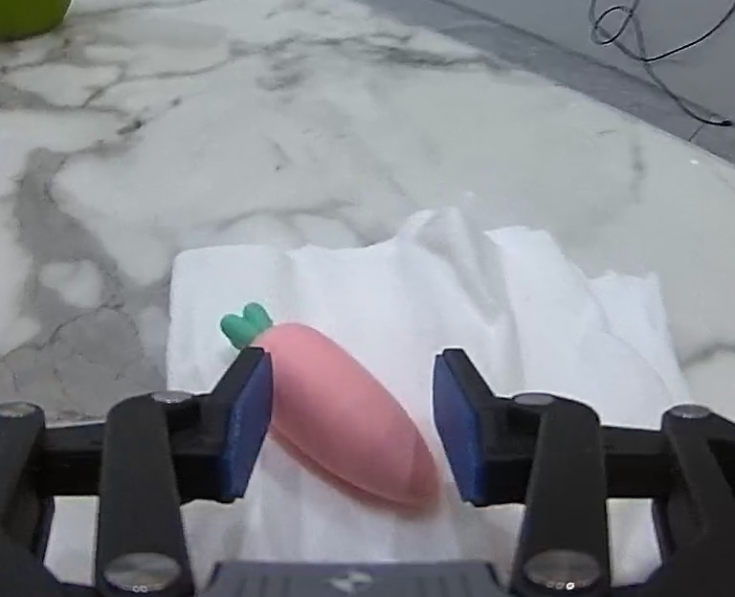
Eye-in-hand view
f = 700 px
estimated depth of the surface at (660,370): 8.4in.
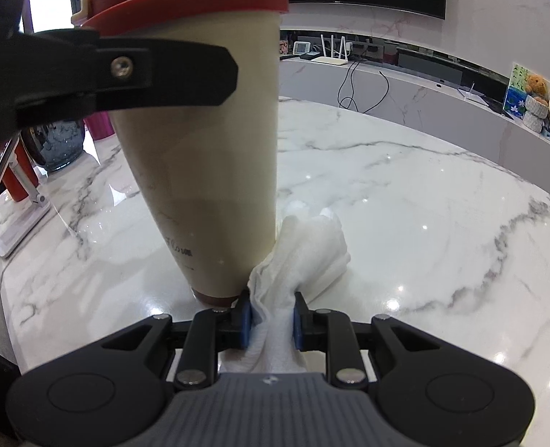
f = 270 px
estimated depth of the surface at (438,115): 42.1in.
